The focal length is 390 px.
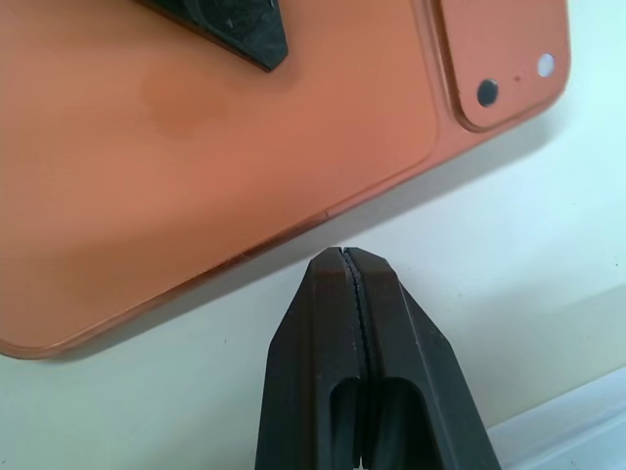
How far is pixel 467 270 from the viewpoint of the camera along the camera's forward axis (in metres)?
0.108

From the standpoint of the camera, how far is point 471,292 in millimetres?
108

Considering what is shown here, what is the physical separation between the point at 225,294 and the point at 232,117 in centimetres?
4.4

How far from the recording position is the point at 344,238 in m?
0.103

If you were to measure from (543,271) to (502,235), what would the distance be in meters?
0.016

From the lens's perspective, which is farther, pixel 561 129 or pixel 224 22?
pixel 561 129

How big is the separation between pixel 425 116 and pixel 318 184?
1.24 inches

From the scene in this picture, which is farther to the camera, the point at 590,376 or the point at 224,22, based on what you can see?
the point at 590,376

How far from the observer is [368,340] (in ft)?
0.211

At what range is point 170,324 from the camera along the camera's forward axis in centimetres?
9.9

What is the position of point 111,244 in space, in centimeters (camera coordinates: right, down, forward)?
(-4.5, 0.2, 8.8)

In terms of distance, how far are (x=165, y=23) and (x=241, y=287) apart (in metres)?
0.064

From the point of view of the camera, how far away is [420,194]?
105 millimetres

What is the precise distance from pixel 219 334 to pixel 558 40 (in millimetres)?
112

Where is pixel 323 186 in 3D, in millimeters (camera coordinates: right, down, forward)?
(4, -12, 94)

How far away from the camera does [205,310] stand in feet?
0.328

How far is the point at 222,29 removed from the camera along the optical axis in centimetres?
7.9

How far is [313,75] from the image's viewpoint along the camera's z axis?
90 millimetres

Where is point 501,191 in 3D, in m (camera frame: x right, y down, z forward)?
(0.054, -0.012, 0.108)

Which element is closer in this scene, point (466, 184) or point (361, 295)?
point (361, 295)
